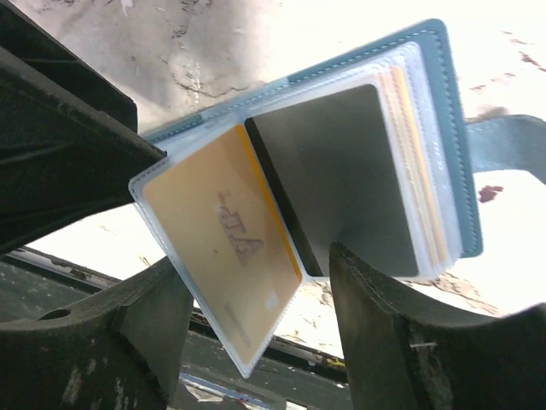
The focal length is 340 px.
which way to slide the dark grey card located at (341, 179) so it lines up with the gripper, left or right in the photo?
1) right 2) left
2) left
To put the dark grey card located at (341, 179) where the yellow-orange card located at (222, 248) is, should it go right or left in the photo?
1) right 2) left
2) left
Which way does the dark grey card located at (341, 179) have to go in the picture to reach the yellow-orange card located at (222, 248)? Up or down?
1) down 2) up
1) down
